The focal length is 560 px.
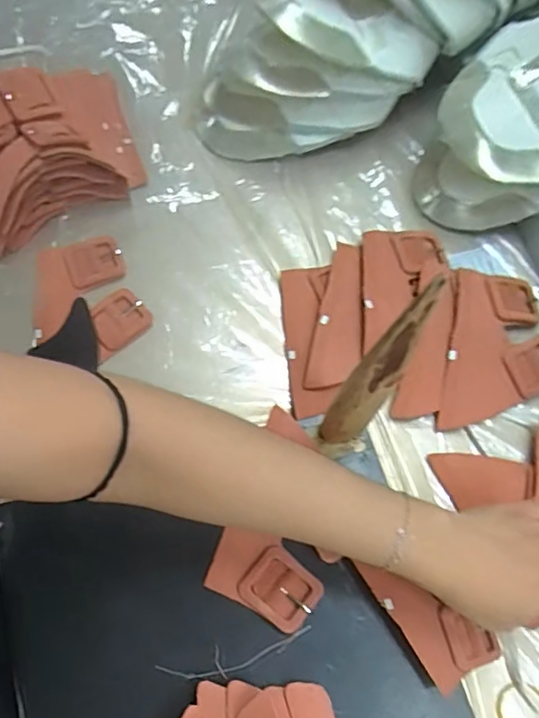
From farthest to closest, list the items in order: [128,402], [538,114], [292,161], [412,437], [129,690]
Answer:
[292,161] > [538,114] > [412,437] > [129,690] > [128,402]

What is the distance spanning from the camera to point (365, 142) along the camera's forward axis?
61.8 cm

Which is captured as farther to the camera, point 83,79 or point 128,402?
point 83,79

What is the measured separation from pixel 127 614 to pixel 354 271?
35.7cm

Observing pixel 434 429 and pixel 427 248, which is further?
pixel 427 248

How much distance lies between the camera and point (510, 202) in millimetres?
562

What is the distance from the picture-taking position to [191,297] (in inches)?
20.90

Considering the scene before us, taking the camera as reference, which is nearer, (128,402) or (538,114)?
(128,402)

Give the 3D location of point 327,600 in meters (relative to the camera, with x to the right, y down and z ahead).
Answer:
(0.043, 0.180, 0.395)

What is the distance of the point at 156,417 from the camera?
0.976ft

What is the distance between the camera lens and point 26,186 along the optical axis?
1.702 ft

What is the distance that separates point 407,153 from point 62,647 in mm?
558

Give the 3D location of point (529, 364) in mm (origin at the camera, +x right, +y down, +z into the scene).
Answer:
(223, 10, 513)

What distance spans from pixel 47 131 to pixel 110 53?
0.613ft

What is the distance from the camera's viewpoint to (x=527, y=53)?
56.0 cm

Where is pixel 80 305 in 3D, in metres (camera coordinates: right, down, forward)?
(-0.125, -0.033, 0.366)

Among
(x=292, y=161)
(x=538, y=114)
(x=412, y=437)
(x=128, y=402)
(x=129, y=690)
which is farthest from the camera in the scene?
(x=292, y=161)

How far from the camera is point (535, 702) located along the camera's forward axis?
39.7 cm

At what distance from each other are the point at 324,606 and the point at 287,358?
8.59 inches

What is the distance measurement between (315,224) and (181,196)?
0.13 m

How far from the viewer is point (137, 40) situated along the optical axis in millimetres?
663

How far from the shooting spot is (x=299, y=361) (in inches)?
19.96

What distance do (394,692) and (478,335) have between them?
303mm
